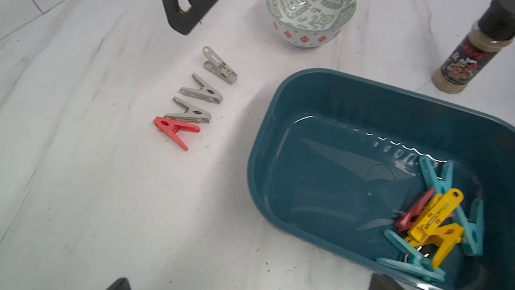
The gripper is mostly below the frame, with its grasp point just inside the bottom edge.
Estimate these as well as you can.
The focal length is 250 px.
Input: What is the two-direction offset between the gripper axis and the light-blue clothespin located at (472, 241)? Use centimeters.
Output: 20.9 cm right, 9.5 cm down.
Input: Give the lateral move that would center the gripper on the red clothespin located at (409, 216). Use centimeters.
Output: 15.9 cm right.
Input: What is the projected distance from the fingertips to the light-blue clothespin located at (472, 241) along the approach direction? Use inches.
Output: 4.3 in.
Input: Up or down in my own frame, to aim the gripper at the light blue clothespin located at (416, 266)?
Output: Down.
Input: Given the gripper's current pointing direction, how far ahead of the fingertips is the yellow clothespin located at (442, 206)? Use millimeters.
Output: 121 mm.
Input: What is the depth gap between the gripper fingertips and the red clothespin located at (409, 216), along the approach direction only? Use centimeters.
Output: 12.9 cm.
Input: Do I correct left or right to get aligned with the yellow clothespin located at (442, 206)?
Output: Right.
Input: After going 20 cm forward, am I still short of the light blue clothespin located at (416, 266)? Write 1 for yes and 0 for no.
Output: 0
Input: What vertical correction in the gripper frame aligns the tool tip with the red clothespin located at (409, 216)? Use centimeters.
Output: 8.5 cm down.
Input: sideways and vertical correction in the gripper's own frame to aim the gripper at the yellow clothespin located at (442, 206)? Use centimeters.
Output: 18.0 cm right, 6.8 cm down.
